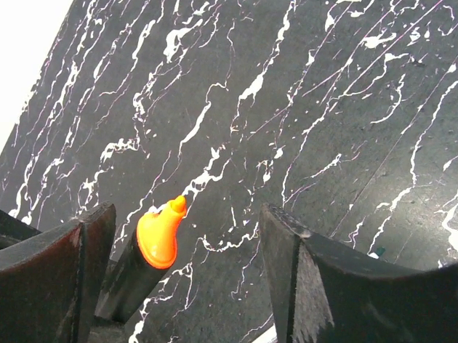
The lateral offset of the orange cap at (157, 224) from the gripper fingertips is 10 mm to the left.
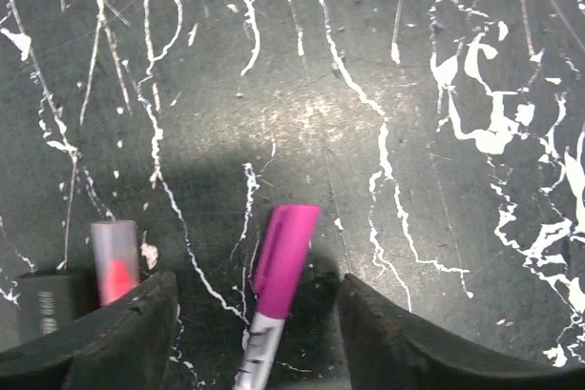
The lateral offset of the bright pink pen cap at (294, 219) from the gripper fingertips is 13 mm to the right.
